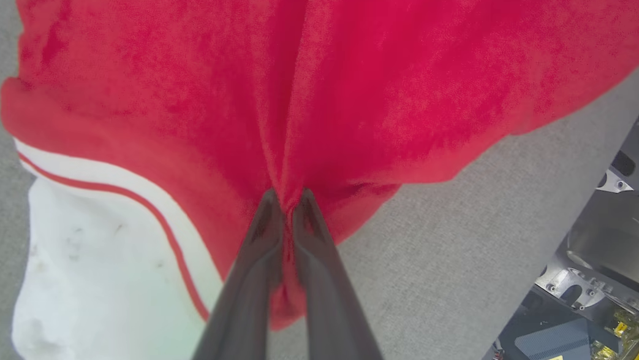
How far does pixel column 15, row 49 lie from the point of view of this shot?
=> about 12.0 cm
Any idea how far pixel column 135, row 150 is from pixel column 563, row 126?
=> about 21.1 cm
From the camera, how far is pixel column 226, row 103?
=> about 12.6 cm
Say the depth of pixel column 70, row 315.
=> about 13.3 cm
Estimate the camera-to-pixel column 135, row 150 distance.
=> about 12.3 cm
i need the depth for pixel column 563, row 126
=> about 15.8 cm
